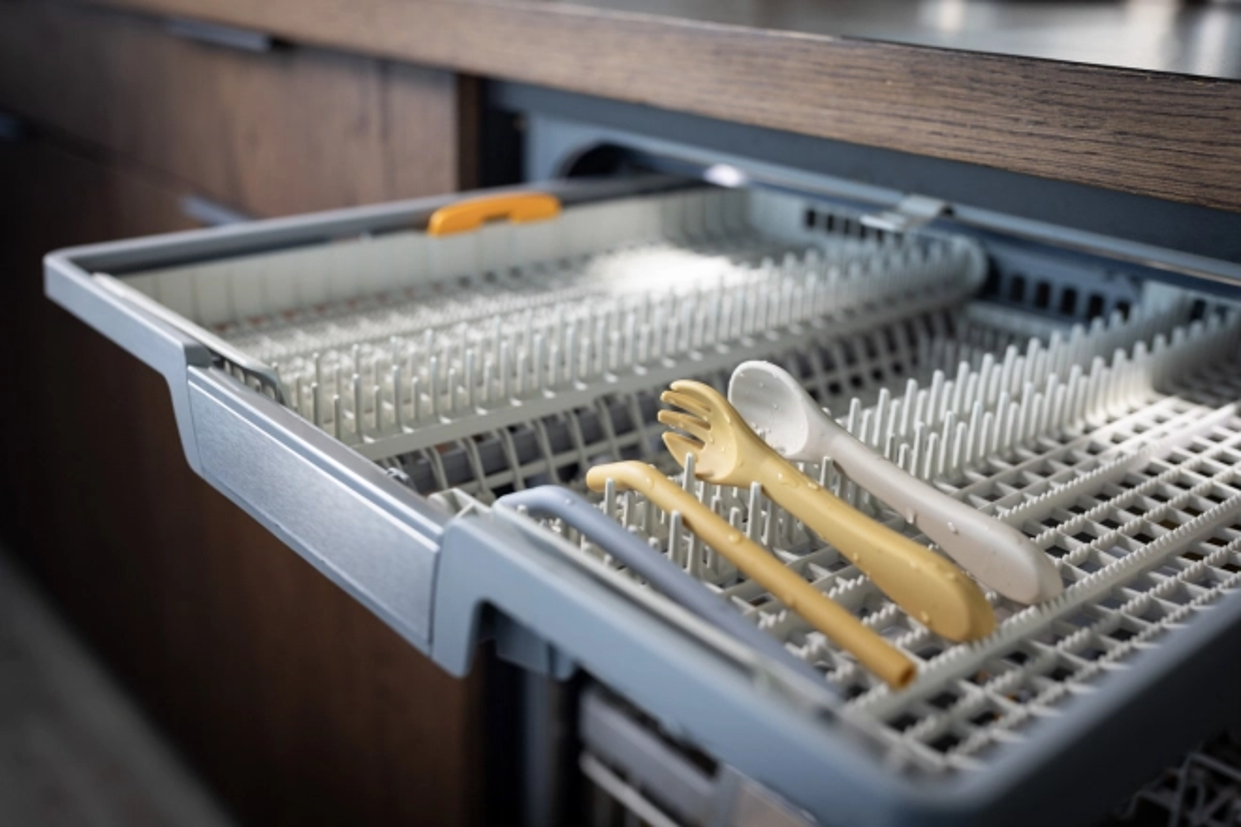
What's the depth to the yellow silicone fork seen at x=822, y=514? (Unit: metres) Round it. 0.58 m
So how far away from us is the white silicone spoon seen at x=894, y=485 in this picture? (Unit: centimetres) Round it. 61 cm
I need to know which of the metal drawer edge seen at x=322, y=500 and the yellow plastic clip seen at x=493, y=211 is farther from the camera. the yellow plastic clip
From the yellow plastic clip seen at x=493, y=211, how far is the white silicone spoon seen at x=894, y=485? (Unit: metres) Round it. 0.35 m
